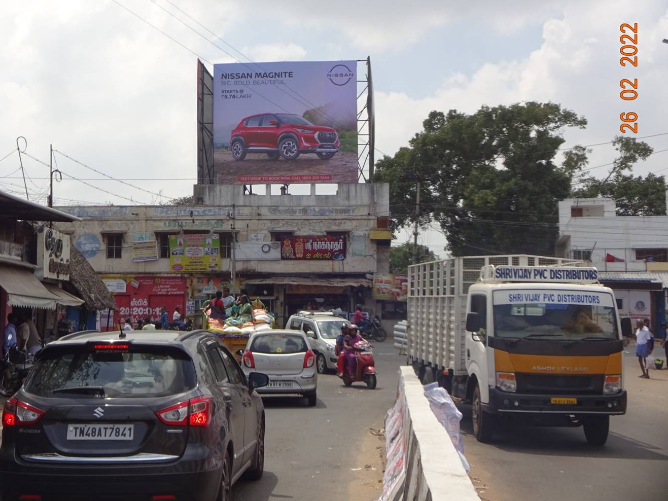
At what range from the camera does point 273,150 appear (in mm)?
45070

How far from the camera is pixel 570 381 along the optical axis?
10721 mm

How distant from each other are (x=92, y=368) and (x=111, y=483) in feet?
2.95

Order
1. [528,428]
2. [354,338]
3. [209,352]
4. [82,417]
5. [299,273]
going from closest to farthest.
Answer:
[82,417] → [209,352] → [528,428] → [354,338] → [299,273]

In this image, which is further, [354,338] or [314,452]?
[354,338]

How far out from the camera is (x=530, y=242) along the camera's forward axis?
47838mm

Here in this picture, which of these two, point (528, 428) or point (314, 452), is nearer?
point (314, 452)

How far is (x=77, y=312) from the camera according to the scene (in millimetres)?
28809

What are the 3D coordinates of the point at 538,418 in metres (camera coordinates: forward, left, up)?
(10.85, -2.94, -2.41)

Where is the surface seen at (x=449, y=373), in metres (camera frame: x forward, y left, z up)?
(13.51, -2.07, -2.20)

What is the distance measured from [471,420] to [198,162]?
1408 inches

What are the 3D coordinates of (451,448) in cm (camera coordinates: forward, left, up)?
(572, -89, -150)

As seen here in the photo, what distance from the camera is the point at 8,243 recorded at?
1758cm

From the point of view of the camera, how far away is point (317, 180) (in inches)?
1782

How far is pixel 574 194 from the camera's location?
55.6 meters

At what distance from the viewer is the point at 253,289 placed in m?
44.3

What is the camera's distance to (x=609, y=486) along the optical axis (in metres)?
8.18

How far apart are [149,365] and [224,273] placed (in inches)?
1547

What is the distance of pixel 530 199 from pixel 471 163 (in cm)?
440

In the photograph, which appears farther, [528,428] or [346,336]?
[346,336]

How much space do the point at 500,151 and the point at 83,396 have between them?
43368 millimetres

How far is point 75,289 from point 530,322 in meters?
16.2

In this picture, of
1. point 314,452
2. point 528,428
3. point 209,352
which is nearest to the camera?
point 209,352
